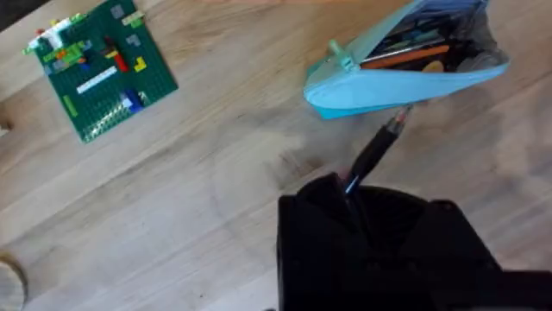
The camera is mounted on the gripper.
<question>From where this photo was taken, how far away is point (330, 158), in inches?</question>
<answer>17.4 in</answer>
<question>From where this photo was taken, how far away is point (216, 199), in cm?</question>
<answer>45.3 cm</answer>
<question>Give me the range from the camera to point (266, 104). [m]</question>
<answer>0.445 m</answer>
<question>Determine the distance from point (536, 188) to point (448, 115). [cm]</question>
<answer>15.6 cm</answer>
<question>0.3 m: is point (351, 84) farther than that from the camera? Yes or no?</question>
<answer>yes</answer>
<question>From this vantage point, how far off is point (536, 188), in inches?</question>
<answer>16.9 in</answer>
